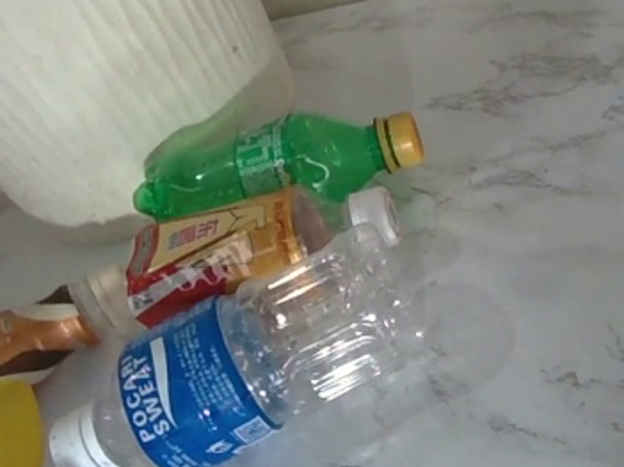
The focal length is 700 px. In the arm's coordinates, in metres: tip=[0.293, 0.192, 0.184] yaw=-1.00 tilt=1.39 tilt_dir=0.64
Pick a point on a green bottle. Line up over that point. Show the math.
Green bottle: pixel (328, 155)
Going straight down, the gripper lands: below the image
Error right in the image ≈ -0.080 m
Error up in the image ≈ 0.246 m
Image right, in the arm's axes = (cos(yaw), sin(yaw)) = (cos(-1.00), sin(-1.00)) = (0.540, -0.841)
Image up, in the arm's axes = (-sin(yaw), cos(yaw)) = (0.841, 0.540)
Move = error right * image right + error up * image up = -0.080 * (0.540, -0.841) + 0.246 * (0.841, 0.540) = (0.164, 0.200) m
New position = tip + move = (0.293, 0.192) + (0.164, 0.200) = (0.457, 0.392) m
Distance to move = sqrt(0.164^2 + 0.200^2) = 0.259 m
Lined up before the move (within 0.02 m)? 0.259 >= 0.02, so no
